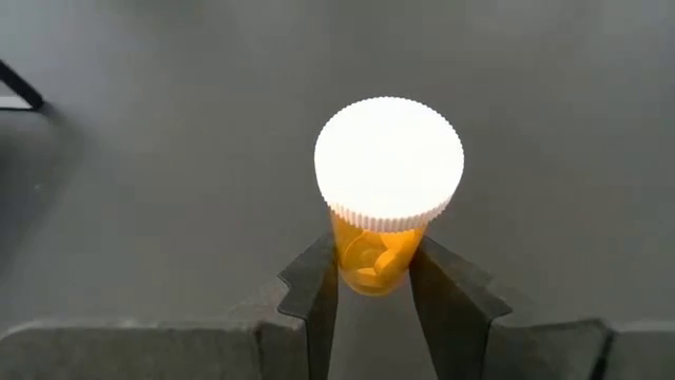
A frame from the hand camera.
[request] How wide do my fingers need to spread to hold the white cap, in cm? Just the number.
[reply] 2.8
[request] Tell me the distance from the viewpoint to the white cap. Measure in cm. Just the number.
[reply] 6.6
